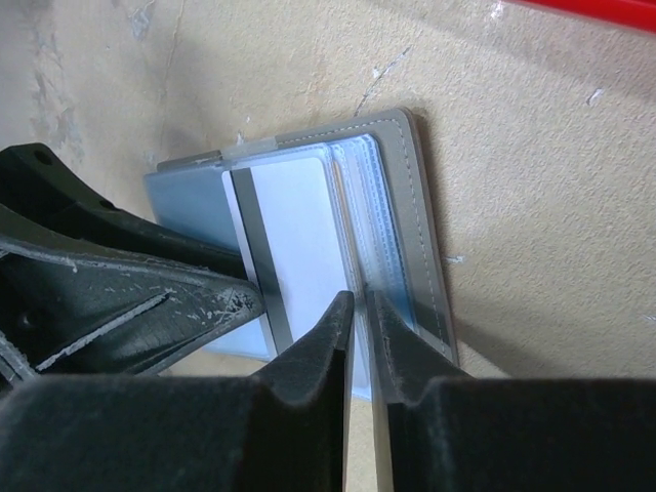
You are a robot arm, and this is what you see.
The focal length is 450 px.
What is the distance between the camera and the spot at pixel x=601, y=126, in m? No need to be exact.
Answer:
0.10 m.
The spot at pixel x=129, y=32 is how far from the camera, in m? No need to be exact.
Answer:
Roughly 0.23 m from the viewpoint.
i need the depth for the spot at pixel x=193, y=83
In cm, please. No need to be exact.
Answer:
Roughly 20 cm from the viewpoint.
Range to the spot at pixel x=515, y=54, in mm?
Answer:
105 mm from the camera.
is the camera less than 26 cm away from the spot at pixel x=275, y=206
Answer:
yep
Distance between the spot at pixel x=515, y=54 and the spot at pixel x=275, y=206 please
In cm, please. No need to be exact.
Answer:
Close to 10 cm.
